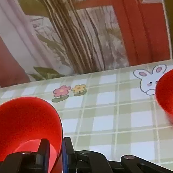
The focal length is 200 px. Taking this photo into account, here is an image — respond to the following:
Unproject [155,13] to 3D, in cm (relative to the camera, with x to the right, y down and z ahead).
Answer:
(14.7, -15.1, 39.2)

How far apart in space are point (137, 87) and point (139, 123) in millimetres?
90

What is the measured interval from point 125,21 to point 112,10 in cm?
3.6

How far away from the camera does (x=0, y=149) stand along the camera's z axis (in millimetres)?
190

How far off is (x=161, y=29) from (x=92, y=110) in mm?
229

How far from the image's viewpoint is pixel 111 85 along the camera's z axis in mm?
418

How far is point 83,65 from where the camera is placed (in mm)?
521

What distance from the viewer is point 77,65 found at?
52.1 cm

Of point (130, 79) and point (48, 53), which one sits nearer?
point (130, 79)

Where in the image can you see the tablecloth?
(119, 128)

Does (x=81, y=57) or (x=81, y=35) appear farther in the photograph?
(x=81, y=57)

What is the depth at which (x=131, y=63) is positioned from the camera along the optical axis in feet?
1.598

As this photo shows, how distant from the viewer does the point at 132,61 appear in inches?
19.02

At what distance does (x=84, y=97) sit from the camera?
413 millimetres

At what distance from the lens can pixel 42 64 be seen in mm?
532

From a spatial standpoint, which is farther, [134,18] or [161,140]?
[134,18]

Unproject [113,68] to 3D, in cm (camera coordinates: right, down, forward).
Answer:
(6.8, -4.4, 51.1)

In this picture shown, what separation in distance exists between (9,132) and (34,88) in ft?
1.028
